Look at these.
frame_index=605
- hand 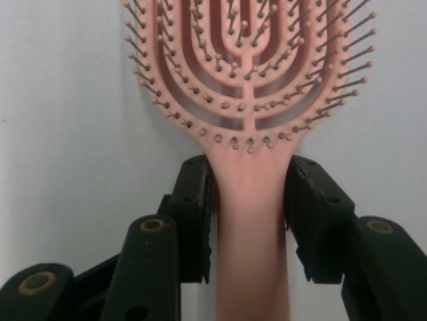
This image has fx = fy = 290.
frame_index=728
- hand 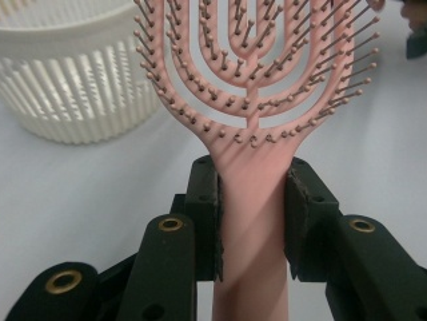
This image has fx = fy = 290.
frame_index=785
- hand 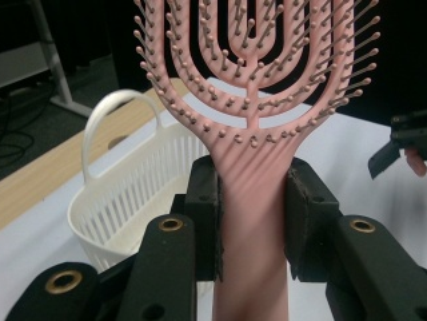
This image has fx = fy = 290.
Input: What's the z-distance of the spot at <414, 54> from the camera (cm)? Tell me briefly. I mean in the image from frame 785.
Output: The spot at <414, 54> sits about 69 cm away.
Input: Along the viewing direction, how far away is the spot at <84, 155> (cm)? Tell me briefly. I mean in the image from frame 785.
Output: 21 cm, roughly.
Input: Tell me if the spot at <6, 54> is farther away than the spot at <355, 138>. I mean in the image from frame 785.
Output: yes
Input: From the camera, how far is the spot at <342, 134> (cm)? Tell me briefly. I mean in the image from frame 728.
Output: It's 27 cm away.
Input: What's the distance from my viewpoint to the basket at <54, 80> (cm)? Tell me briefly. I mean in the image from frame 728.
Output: Roughly 18 cm.
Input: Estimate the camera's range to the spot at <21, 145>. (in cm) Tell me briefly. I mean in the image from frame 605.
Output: About 11 cm from the camera.
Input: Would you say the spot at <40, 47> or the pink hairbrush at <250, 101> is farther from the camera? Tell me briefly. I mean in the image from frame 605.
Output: It would be the spot at <40, 47>.
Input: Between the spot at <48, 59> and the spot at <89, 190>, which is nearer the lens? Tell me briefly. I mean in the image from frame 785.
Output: The spot at <89, 190> is in front.
